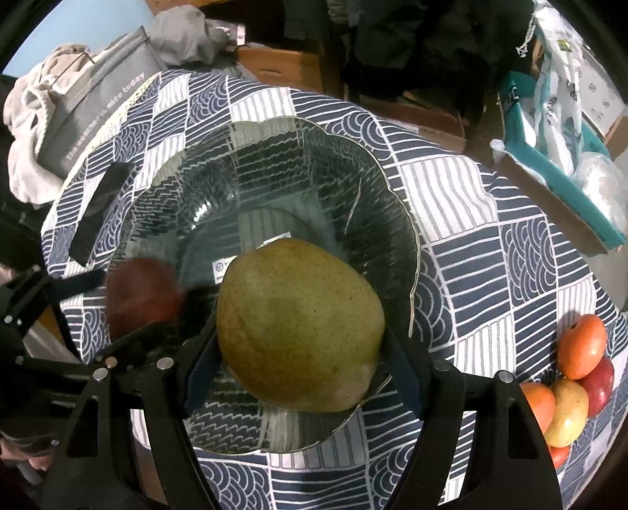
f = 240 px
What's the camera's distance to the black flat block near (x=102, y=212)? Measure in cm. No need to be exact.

24 cm

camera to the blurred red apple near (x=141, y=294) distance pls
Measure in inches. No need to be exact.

5 in

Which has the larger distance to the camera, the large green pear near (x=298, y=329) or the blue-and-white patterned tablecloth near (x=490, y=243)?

the blue-and-white patterned tablecloth

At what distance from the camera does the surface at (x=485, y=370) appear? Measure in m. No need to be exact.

0.13 m

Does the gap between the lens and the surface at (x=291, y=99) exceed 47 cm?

no

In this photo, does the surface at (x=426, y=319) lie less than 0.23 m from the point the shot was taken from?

yes

